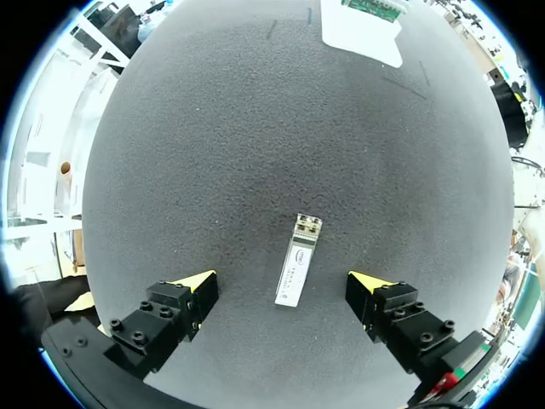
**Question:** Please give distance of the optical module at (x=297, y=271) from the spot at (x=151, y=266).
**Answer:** 4.2 inches

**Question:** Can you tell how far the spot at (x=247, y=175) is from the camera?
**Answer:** 4.1 inches

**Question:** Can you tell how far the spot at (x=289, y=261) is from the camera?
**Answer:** 3.8 inches

